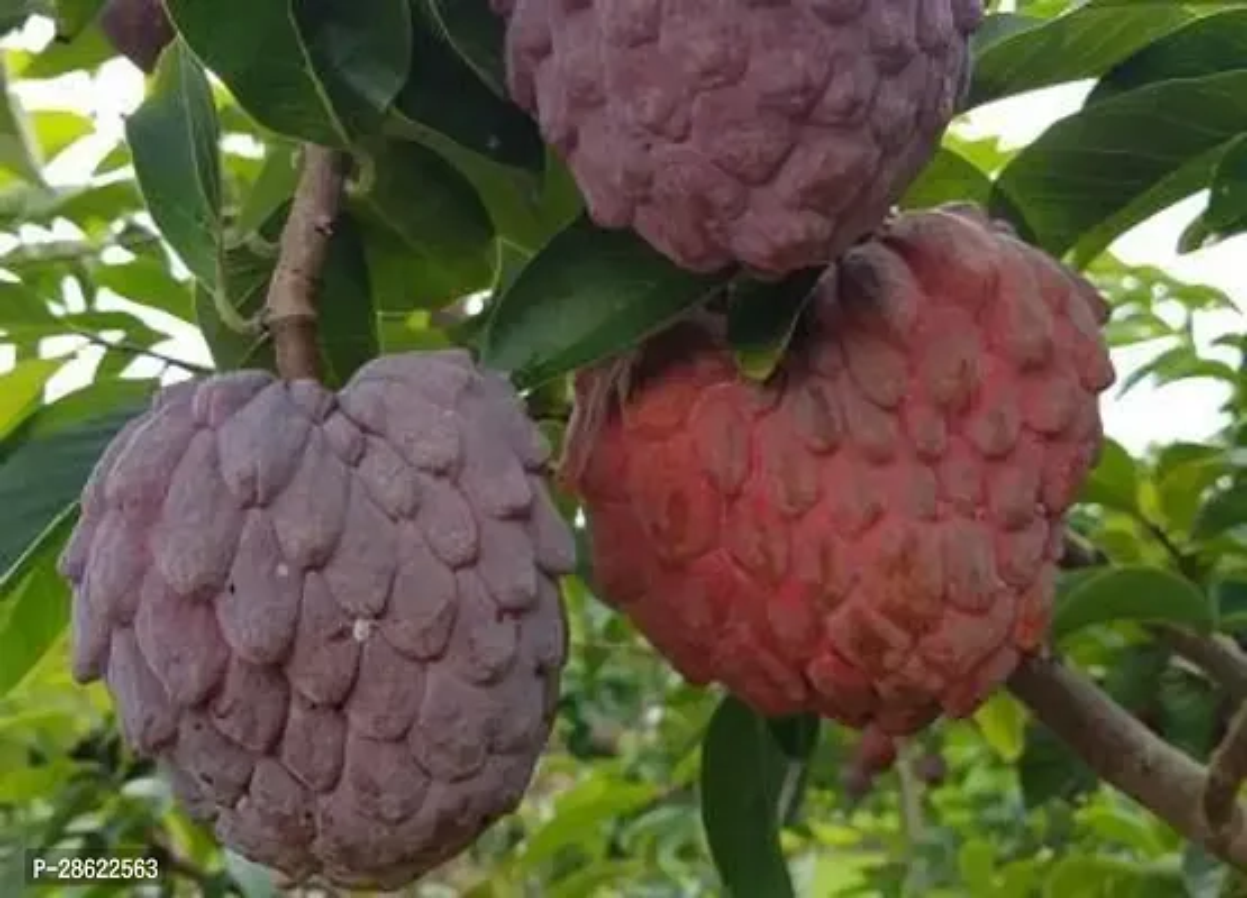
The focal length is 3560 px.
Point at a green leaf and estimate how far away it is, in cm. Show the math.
Pixel: (180, 160)
Edge pixels: (167, 48), (210, 288)
Span in pixels = √((210 - 167)² + (288 - 48)²) = 244 px
Real span ≈ 4.9 cm
Distance from the camera = focal length × real span / span in pixels = 3560 × 4.9 / 244 = 71.5 cm
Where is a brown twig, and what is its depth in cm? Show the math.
Pixel: (304, 263)
Edge pixels: (286, 378), (324, 147)
Span in pixels = √((324 - 286)² + (378 - 147)²) = 234 px
Real span ≈ 4.4 cm
Distance from the camera = focal length × real span / span in pixels = 3560 × 4.4 / 234 = 66.9 cm
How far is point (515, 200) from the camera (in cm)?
72.9
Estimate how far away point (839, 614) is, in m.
0.664
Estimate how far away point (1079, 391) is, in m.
0.678
